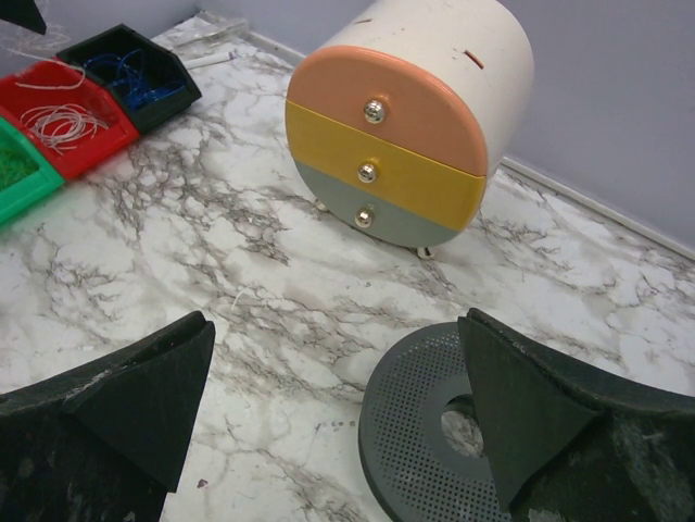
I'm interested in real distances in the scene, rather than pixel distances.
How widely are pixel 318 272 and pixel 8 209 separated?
407 millimetres

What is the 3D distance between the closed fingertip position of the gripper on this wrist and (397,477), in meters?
0.261

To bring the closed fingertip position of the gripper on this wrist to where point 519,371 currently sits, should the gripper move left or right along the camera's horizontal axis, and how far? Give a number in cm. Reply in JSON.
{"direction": "right", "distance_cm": 4.4}

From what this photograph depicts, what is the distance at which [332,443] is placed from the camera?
0.429m

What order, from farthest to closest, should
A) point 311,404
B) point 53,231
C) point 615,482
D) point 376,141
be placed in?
point 53,231, point 311,404, point 376,141, point 615,482

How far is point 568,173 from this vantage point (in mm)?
621

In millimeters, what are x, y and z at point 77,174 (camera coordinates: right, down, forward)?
(-383, -125, 590)

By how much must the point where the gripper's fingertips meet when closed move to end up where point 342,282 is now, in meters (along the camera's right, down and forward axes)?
(-0.004, 0.003, 0.381)

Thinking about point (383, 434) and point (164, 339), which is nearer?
point (164, 339)

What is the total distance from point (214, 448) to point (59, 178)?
42.3cm

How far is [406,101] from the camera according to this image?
0.370 meters

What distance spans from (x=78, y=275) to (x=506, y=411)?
0.567 meters

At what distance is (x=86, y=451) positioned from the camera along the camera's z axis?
8.0 cm

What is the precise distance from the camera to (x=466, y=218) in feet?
1.430

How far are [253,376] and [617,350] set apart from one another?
1.372 ft

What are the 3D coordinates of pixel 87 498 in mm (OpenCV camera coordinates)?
(-50, 45, 80)

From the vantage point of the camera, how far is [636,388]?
78 mm

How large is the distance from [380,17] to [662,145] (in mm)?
381

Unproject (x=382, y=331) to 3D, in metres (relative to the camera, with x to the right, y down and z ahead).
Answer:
(0.037, 0.078, 0.497)

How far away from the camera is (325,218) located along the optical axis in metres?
0.584

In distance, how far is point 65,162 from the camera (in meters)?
0.572

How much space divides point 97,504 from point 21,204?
612 mm

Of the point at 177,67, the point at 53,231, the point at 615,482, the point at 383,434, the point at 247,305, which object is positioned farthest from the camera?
the point at 177,67

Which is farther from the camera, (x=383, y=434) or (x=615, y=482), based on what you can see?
(x=383, y=434)

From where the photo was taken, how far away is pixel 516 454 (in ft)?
0.321

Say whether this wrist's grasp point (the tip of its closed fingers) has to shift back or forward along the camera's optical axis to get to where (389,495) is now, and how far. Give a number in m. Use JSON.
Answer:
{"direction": "forward", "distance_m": 0.196}

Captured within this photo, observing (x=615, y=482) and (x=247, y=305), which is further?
(x=247, y=305)
